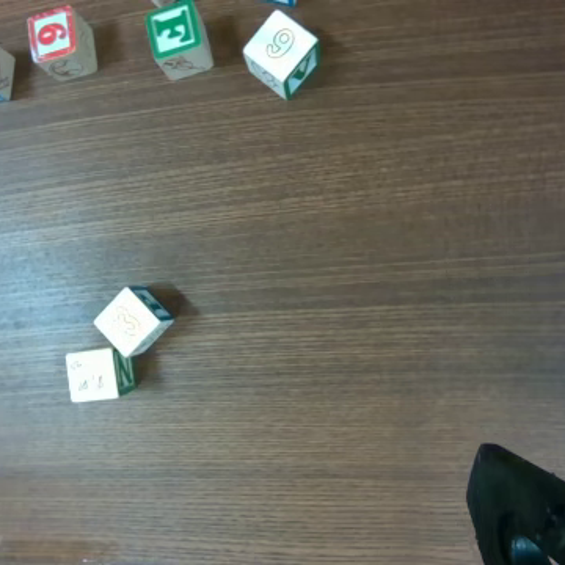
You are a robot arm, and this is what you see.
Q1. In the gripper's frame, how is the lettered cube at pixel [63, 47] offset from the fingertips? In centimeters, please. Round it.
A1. Left: 10 cm, then up: 7 cm, then forward: 26 cm.

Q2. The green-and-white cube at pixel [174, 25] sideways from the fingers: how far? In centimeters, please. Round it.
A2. Left: 3 cm.

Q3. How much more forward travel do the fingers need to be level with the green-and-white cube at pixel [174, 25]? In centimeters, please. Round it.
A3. 25 cm.

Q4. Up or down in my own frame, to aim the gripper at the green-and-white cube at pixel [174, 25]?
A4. Up.

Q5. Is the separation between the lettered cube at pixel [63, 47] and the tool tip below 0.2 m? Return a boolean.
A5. False

